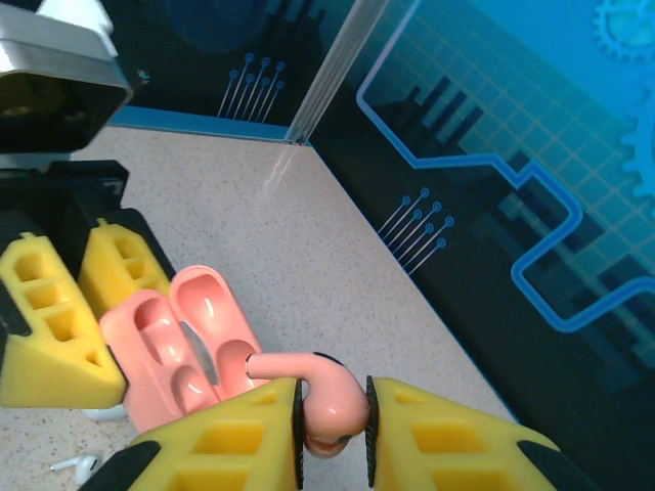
Operator: Which is nearest the camera out of the spot at (512, 222) and the spot at (195, 235)?
Robot: spot at (195, 235)
Operator: At what distance from the camera does the spot at (430, 233) appear in cm? Just the number.
Robot: 76.0
Operator: In this picture, how far from the camera is the spot at (253, 193) in cm? Just the number.
Robot: 69.5
